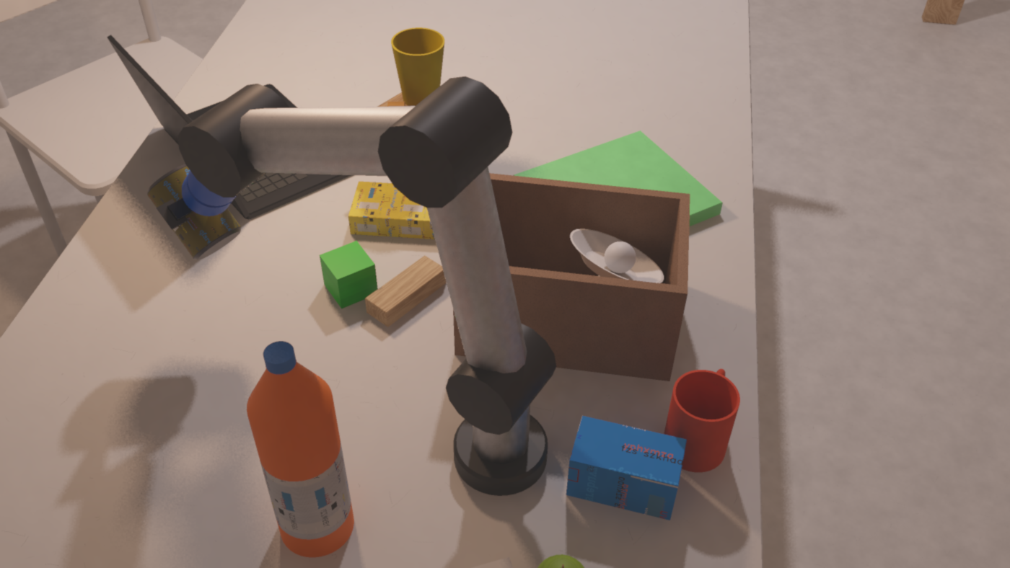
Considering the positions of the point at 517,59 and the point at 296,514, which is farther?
the point at 517,59

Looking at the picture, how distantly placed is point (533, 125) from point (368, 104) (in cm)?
31.0

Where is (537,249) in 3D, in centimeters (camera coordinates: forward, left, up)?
(145.8, -4.8, 5.2)

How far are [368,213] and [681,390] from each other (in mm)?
580

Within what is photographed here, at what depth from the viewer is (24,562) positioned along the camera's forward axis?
1131 mm

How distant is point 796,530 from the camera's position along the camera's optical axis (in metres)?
1.91

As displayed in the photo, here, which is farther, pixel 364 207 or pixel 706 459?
pixel 364 207

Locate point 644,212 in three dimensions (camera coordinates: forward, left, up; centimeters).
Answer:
(137.9, -19.7, 10.1)

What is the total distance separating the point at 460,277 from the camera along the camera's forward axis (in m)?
1.00

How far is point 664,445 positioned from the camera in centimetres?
117.1

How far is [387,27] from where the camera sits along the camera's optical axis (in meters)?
2.01

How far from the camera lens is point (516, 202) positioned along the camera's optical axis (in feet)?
4.60

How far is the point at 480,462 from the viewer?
3.926ft

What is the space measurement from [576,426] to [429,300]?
12.13 inches

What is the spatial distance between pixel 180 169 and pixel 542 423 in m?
0.57

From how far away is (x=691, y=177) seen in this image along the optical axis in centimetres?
162.0
